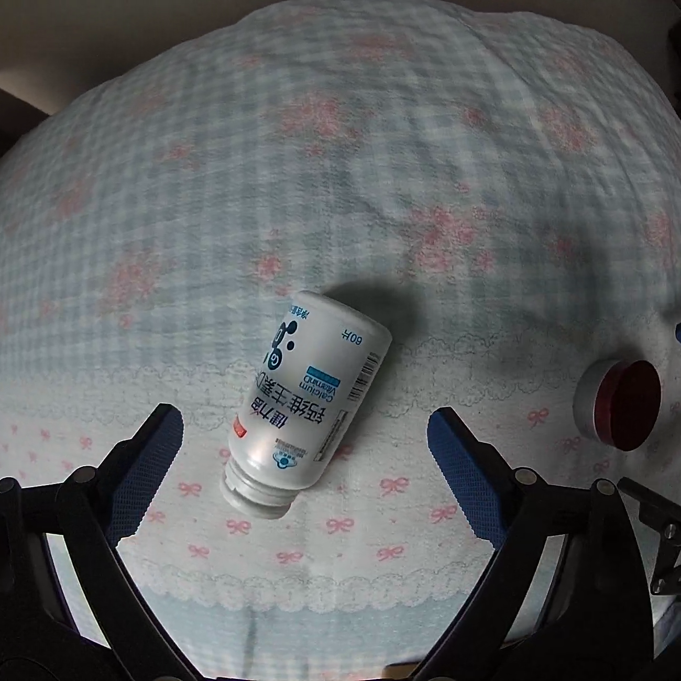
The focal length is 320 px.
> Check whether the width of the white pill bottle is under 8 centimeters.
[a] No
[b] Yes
[b] Yes
